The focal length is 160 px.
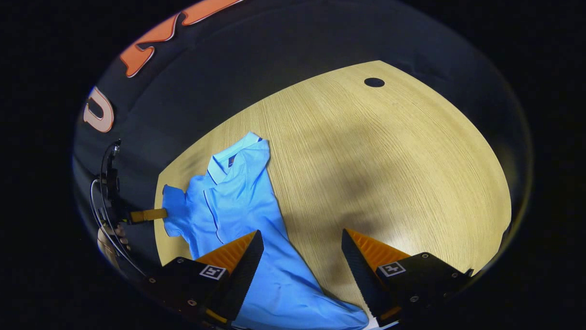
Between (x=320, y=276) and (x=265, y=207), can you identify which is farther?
(x=265, y=207)

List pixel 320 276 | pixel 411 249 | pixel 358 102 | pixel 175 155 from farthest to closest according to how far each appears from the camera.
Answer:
pixel 175 155 → pixel 358 102 → pixel 320 276 → pixel 411 249

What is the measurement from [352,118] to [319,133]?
0.076 meters

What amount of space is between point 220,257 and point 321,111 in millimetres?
342

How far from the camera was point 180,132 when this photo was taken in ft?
1.429

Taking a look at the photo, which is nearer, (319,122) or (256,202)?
(256,202)

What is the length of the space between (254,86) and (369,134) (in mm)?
357

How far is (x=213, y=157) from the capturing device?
0.384 metres

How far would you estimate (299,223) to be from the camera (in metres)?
0.223

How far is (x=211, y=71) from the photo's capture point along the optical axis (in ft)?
0.958

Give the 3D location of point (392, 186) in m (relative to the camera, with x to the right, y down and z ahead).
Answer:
(0.145, 0.035, 0.190)

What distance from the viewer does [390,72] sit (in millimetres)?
307

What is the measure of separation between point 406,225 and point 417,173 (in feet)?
0.302

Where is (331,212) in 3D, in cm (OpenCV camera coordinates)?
(5.6, 7.8, 21.1)

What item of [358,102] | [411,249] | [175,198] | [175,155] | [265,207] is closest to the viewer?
[411,249]

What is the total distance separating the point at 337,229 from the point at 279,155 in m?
0.189

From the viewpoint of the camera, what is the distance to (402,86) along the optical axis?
10.46 inches

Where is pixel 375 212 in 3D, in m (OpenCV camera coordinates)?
(0.115, 0.074, 0.184)

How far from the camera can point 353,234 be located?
0.121 meters

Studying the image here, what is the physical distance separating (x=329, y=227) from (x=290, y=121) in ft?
0.877

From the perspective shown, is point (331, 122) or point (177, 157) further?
point (177, 157)

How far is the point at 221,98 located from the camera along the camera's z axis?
391mm

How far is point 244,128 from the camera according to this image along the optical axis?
41.2 centimetres
